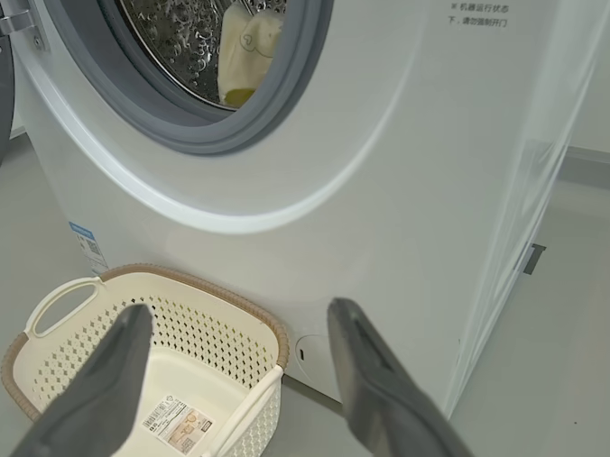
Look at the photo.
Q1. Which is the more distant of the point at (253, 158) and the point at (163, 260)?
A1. The point at (163, 260).

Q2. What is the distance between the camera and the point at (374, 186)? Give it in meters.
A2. 0.319 metres.

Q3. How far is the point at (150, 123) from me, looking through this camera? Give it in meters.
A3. 0.440 metres.

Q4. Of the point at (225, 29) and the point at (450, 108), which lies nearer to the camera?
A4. The point at (450, 108).

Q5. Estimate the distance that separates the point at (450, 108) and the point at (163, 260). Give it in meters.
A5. 0.399 metres.

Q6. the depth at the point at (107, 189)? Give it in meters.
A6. 0.525 metres.

